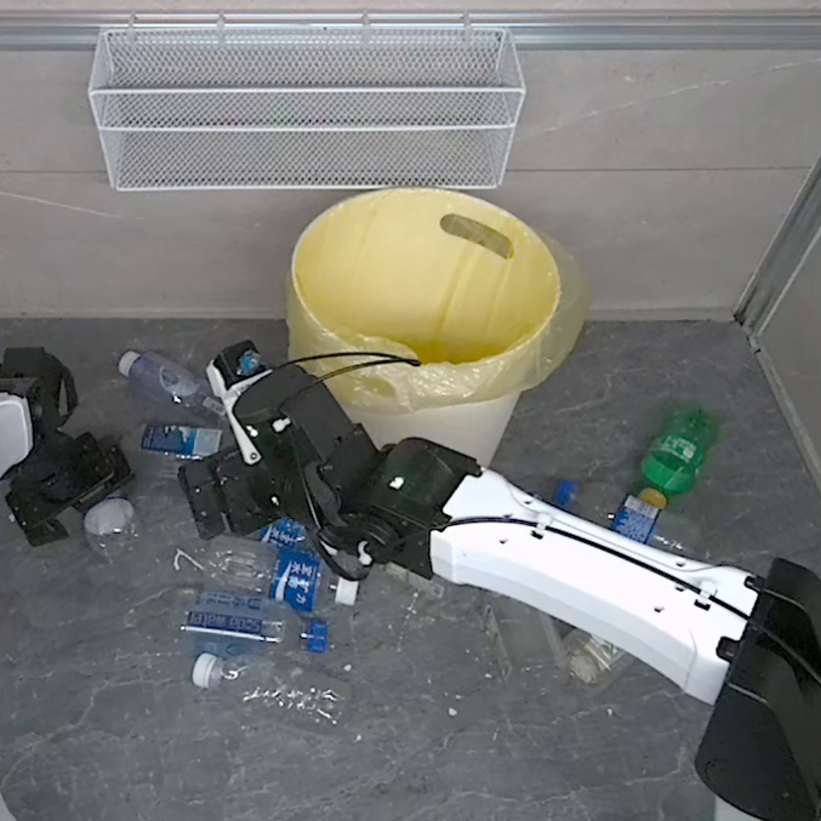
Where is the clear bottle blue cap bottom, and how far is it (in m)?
(220, 611), 0.885 m
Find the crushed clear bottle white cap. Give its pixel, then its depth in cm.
(210, 672), 88.0 cm
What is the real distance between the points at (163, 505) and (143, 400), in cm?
15.8
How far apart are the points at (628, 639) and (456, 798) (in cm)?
40.6
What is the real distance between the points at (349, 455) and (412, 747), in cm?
40.5
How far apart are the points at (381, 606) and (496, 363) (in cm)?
32.2
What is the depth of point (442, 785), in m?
0.843
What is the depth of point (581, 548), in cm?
51.9
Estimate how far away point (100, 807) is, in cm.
82.9
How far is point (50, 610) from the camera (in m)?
0.959
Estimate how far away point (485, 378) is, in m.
0.774
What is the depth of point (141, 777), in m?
0.839
